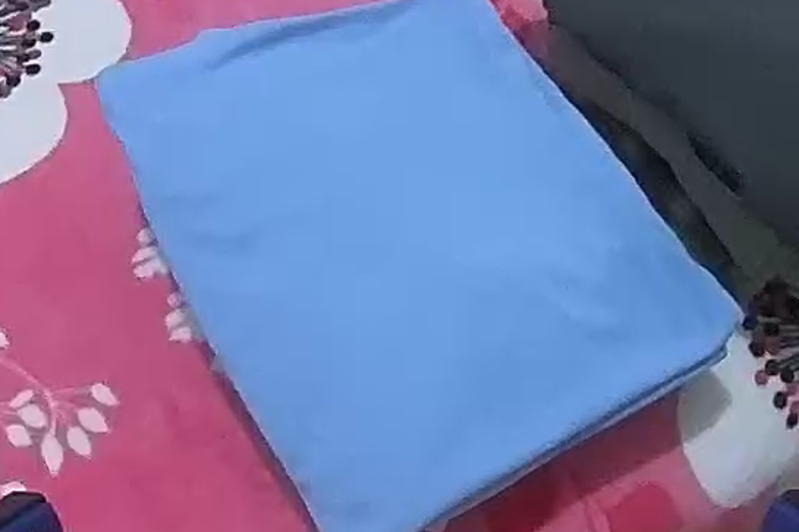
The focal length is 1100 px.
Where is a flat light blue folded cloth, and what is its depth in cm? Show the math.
Pixel: (412, 235)
Opposite edges: (203, 338), (584, 118)
Size in the image = sqrt((584 - 203)**2 + (338 - 118)**2) = 440 px
Physical size ~ 23.4 cm
Depth = focal length * physical size / size in the image = 1100 * 23.4 / 440 = 58.5 cm
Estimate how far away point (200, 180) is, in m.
0.549
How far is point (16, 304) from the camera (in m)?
0.627
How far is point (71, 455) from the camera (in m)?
0.575
